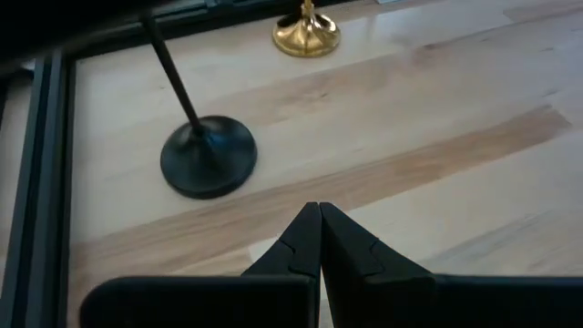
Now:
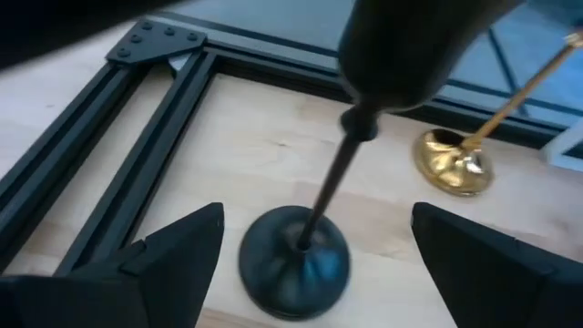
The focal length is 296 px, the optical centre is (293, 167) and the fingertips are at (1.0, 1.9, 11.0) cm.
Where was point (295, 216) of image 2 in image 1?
[186, 124]
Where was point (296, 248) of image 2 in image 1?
[194, 136]
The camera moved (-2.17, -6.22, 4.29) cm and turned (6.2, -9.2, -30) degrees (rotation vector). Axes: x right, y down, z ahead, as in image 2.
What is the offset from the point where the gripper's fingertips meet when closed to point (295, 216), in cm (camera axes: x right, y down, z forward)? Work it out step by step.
In image 1: (186, 124)
Lens distortion: small
Corrected for the turn = (186, 124) rotated by (-6.2, 9.2, 30) degrees = (262, 123)
Parallax in y = 123 - 216 = -93 px
Pixels from centre = 123 - 167 = -44 px
Depth = (focal length * move down - pixels from centre * move ahead) / parallax = (296 * (-6.22) - (-44) * 4.29) / (-93) = (-1841.12 - (-188.76)) / (-93) = -1652.36 / (-93) = 17.8 cm
Right of the camera = (x - centre x) * depth / focal length = (295 - 293) * 17.8 / 296 = 0.1 cm
Down from the camera = (y - centre y) * depth / focal length = (216 - 167) * 17.8 / 296 = 2.9 cm
Offset = (right, down, depth) - fingertips = (0.1, 2.9, 17.8) - (1.0, 1.9, 11.0) = (-0.9, 1.0, 6.8) cm
Between the fingers? no
